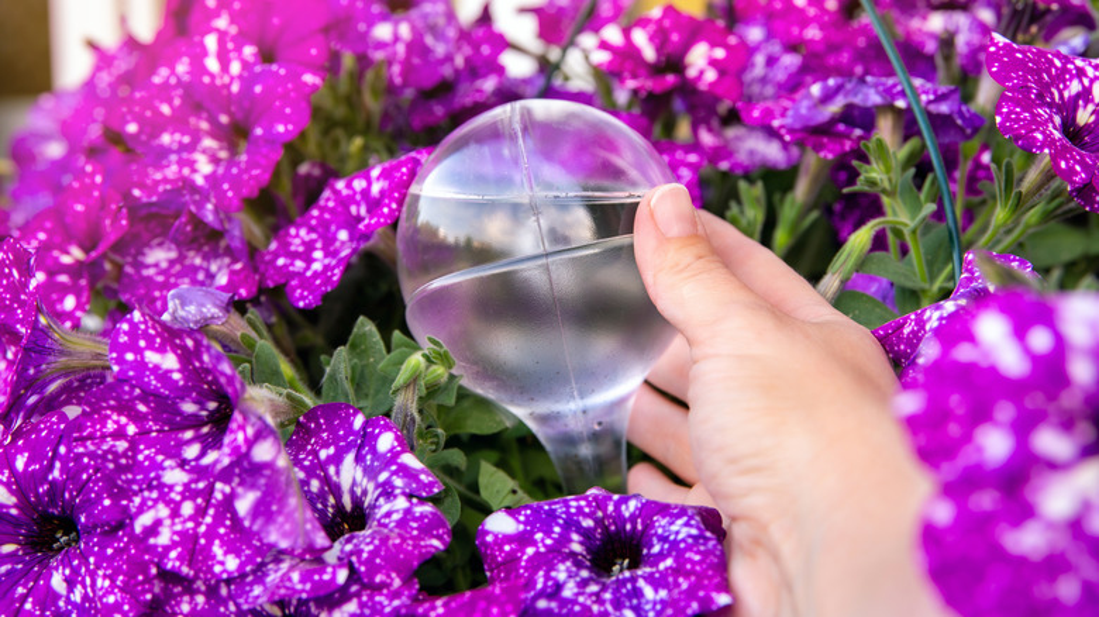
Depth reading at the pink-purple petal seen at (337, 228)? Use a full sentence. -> In camera coordinates, the pink-purple petal seen at (337, 228) has a depth of 13.9 inches.
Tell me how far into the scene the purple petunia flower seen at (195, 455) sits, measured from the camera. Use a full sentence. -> Seen from the camera, the purple petunia flower seen at (195, 455) lies at a depth of 11.1 inches.
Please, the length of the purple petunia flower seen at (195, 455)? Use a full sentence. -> The longest measurement of the purple petunia flower seen at (195, 455) is around 2.7 inches.
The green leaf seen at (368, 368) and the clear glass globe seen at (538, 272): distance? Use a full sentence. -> In the real scene, the green leaf seen at (368, 368) and the clear glass globe seen at (538, 272) are separated by 2.8 inches, point to point.
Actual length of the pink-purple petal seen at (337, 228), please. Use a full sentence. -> The estimated length of the pink-purple petal seen at (337, 228) is 2.7 inches.
